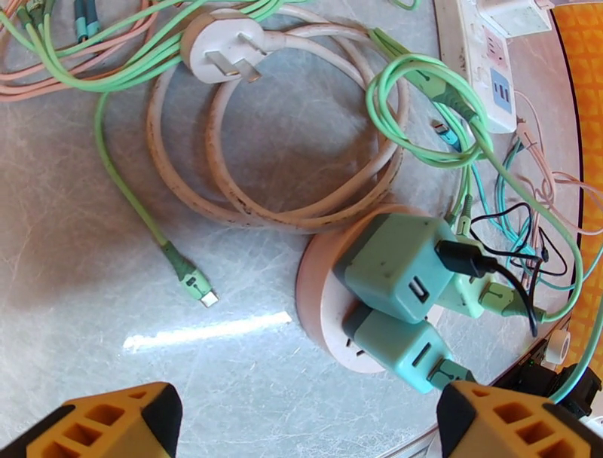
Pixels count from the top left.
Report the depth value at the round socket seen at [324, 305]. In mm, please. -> About 152 mm.
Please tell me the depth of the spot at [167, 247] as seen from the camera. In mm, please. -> About 135 mm.
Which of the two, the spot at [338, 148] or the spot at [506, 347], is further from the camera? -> The spot at [506, 347].
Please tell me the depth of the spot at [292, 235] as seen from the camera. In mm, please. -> About 170 mm.
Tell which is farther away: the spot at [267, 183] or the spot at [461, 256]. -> The spot at [267, 183].
